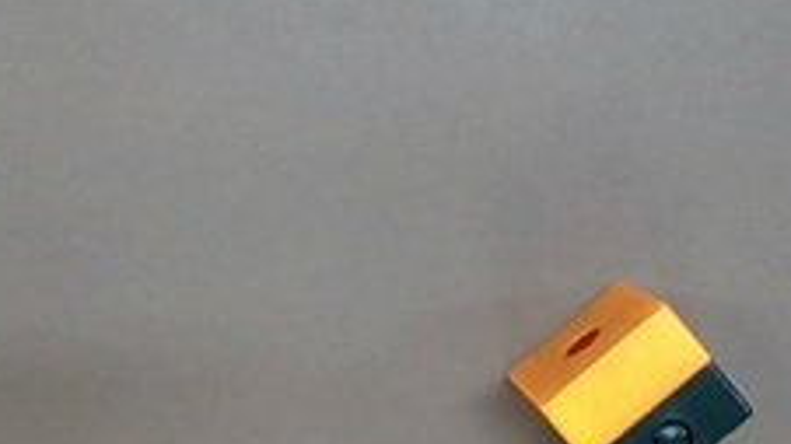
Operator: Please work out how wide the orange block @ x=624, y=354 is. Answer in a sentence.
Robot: The real width of the orange block @ x=624, y=354 is roughly 3 inches.
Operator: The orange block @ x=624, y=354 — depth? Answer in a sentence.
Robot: The orange block @ x=624, y=354 appears at a camera distance of 23 inches.
